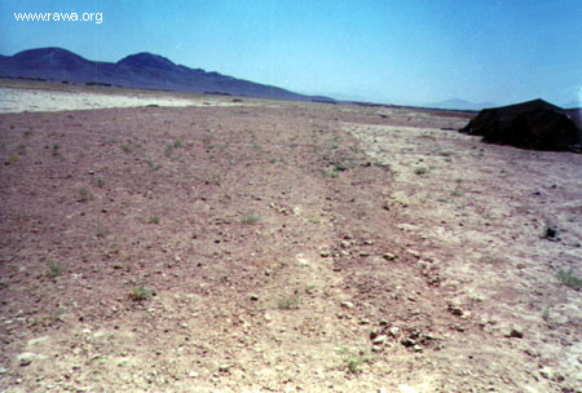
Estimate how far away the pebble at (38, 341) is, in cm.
319.8
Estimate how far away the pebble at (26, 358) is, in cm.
296.5
